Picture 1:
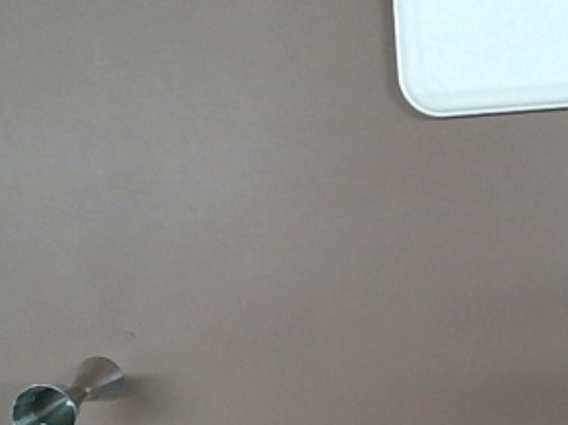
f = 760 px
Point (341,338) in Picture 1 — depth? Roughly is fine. 64 centimetres.
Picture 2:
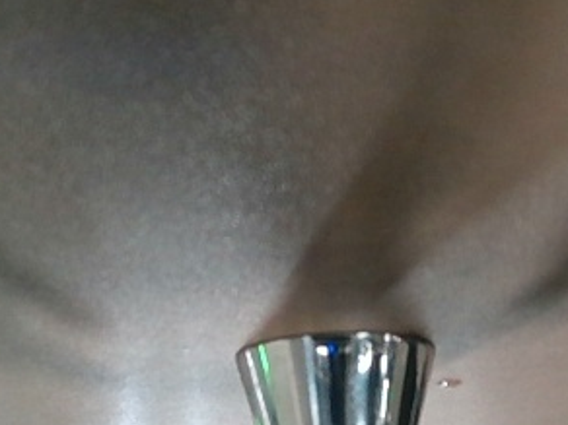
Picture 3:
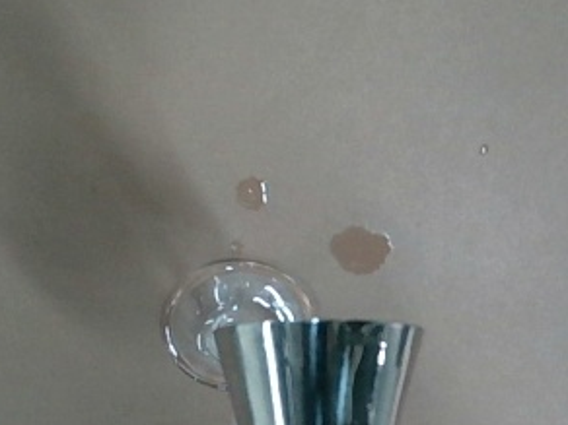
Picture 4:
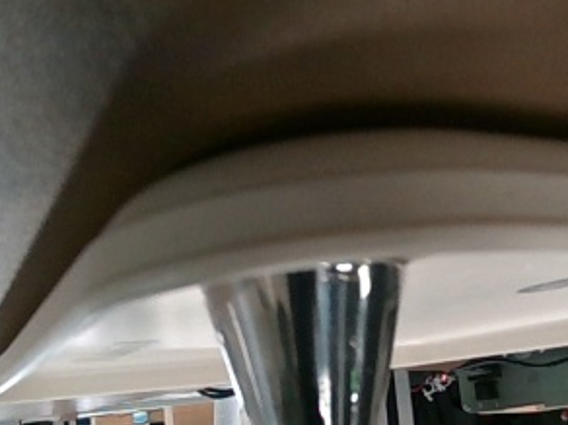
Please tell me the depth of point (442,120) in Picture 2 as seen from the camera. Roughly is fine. 7 centimetres.
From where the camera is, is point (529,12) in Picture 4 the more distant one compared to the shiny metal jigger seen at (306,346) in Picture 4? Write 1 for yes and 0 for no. 0
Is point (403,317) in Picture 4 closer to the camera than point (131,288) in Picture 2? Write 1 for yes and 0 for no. 0
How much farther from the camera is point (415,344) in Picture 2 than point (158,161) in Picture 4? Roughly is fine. 6 centimetres.
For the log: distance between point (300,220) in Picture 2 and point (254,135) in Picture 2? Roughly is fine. 2 centimetres.
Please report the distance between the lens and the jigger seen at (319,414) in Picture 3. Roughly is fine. 13 centimetres.
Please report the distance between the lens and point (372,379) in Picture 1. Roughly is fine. 63 centimetres.
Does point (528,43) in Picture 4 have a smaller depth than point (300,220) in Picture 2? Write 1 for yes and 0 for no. 1
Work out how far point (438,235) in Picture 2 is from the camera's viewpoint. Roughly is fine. 9 centimetres.
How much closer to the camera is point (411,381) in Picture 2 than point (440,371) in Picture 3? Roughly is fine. 23 centimetres.
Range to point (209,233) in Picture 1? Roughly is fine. 65 centimetres.
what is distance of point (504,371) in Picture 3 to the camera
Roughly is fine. 37 centimetres.
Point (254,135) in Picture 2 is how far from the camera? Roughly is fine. 7 centimetres.
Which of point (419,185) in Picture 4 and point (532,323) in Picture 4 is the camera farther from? Point (532,323) in Picture 4.
